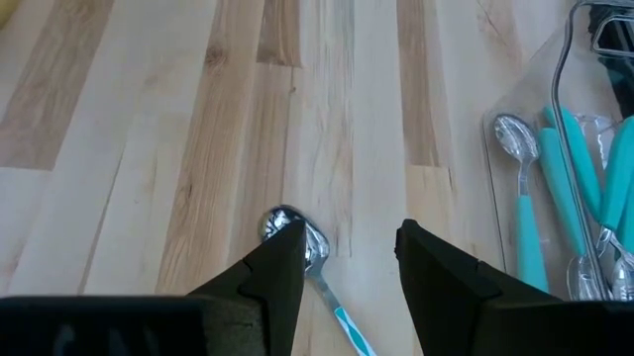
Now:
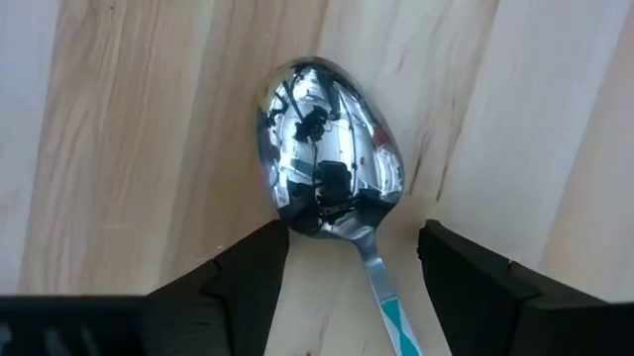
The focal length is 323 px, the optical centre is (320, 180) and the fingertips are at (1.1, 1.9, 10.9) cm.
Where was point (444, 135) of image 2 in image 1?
[345, 226]
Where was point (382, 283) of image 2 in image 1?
[333, 300]
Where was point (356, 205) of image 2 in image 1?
[310, 259]
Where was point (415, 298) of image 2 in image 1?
[351, 306]
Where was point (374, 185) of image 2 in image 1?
[317, 250]
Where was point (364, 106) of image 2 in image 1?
[306, 220]
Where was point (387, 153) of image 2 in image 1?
[320, 237]
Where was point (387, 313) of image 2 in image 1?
[339, 316]
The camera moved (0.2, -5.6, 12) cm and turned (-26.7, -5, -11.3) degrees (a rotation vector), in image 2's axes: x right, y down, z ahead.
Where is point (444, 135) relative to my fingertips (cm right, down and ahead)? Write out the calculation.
Match in image 1: (345, 226)
Lens distortion: small
With the camera's turn undone = (345, 226) rotated by (26.7, 5, 11.3) degrees = (381, 79)
Shift in x = 381 − 444 = -63 px
Pixels from centre = 381 − 320 = 61 px
Depth = (focal length × move right − pixels from centre × move ahead) / shift = (323 × 0.2 − 61 × 12) / (-63) = (64.6 − 732) / (-63) = -667.4 / (-63) = 10.6 cm
Right of the camera = (x − centre x) × depth / focal length = (444 − 320) × 10.6 / 323 = 4.1 cm
Down from the camera = (y − centre y) × depth / focal length = (135 − 180) × 10.6 / 323 = -1.5 cm
Offset = (right, down, depth) − fingertips = (4.1, -1.5, 10.6) − (1.1, 1.9, 10.9) = (3.0, -3.4, -0.3) cm
If I closed now, would that point be between the fingertips? no
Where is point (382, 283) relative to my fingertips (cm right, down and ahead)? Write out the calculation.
Match in image 1: (333, 300)
Lens distortion: small
With the camera's turn undone = (333, 300) rotated by (26.7, 5, 11.3) degrees = (352, 148)
Shift in y = 148 − 283 = -135 px
Pixels from centre = 148 − 180 = -32 px
Depth = (focal length × move down − pixels from centre × move ahead) / shift = (323 × (-5.6) − (-32) × 12) / (-135) = (-1808.8 − (-384)) / (-135) = -1424.8 / (-135) = 10.6 cm
Right of the camera = (x − centre x) × depth / focal length = (382 − 320) × 10.6 / 323 = 2.0 cm
Down from the camera = (y − centre y) × depth / focal length = (283 − 180) × 10.6 / 323 = 3.4 cm
Offset = (right, down, depth) − fingertips = (2.0, 3.4, 10.6) − (1.1, 1.9, 10.9) = (0.9, 1.5, -0.3) cm
If I closed now, would that point be between the fingertips? maybe
